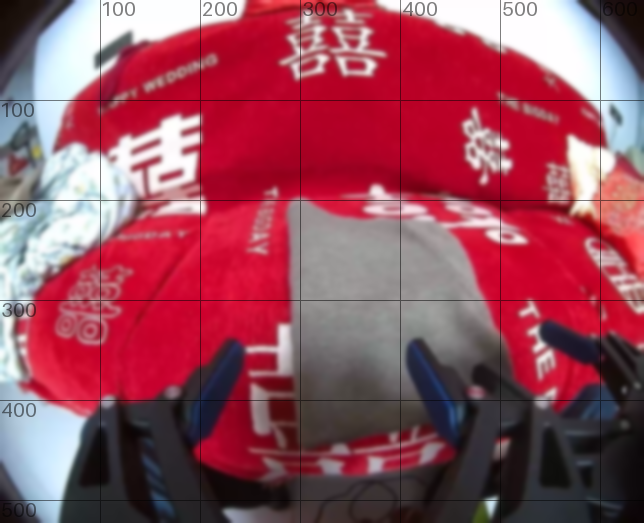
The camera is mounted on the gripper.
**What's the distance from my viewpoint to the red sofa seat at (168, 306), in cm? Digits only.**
28.4

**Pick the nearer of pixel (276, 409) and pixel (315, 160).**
pixel (276, 409)

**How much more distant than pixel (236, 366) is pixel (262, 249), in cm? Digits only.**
25.3

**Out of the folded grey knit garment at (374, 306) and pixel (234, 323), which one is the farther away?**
pixel (234, 323)

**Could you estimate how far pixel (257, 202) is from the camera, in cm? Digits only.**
55.7

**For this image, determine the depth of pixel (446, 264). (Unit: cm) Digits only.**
23.8

